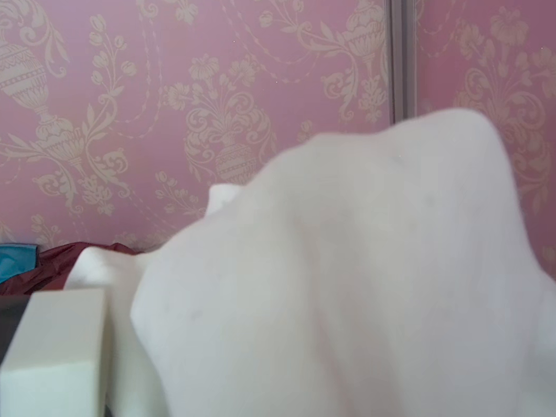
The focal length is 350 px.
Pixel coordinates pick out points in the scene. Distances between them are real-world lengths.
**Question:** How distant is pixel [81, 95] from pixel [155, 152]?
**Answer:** 15.6 cm or so.

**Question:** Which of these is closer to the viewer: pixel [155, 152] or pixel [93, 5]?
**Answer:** Pixel [93, 5] is closer.

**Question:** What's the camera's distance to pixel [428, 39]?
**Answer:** 54.4 cm, roughly.

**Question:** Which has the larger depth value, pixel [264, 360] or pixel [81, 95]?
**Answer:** pixel [81, 95]

